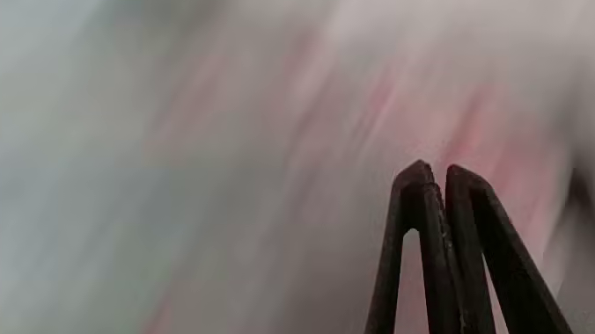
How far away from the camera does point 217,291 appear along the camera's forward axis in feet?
0.486

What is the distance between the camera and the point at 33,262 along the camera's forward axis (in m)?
0.155

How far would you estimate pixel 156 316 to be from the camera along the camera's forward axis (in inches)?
5.80

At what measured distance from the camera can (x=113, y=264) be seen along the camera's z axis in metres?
0.153

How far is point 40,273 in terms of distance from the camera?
0.154 m

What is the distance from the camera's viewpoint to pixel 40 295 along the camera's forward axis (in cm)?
15.2

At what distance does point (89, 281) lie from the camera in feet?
0.499

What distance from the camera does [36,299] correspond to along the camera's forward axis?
0.152 m
